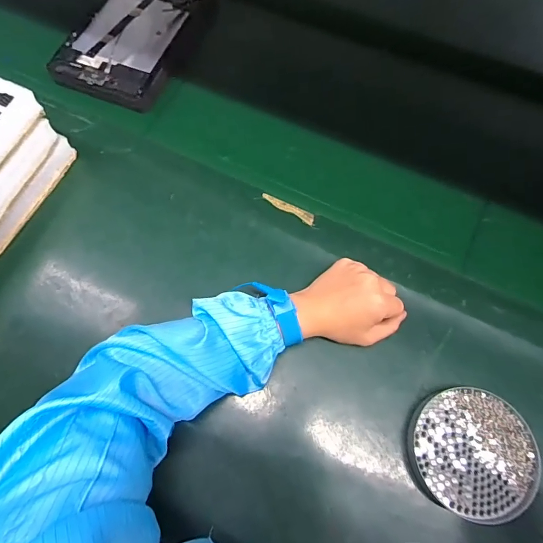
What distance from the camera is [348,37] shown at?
64.6cm

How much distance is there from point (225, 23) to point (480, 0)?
1.491 ft

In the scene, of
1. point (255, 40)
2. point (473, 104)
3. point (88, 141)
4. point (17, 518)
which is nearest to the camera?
point (17, 518)

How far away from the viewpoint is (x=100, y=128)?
1.661 feet

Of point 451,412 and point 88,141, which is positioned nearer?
point 451,412

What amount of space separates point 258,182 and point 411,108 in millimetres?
362

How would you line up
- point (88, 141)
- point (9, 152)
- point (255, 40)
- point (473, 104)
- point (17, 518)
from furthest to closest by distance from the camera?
point (255, 40), point (473, 104), point (88, 141), point (9, 152), point (17, 518)

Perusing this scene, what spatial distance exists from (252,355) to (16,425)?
188mm

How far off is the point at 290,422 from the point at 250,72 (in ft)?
2.04

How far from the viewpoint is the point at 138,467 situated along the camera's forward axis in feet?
0.92

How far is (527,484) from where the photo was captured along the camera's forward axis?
14.02 inches

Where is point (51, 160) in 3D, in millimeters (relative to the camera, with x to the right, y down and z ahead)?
(-271, -136, 463)

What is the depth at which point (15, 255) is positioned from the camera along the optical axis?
451 millimetres

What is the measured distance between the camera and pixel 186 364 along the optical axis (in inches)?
13.30

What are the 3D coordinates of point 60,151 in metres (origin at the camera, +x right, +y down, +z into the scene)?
(-0.263, -0.150, 0.470)

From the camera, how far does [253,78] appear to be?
72.0cm

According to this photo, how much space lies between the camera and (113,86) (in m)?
0.51

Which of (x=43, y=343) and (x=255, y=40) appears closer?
(x=43, y=343)

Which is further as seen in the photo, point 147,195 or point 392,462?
point 147,195

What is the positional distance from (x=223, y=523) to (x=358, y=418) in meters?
0.16

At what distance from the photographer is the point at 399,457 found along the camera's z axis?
375mm

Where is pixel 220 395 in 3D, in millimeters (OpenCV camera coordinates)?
(-48, 116, 357)

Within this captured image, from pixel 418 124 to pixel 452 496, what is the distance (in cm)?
57.1
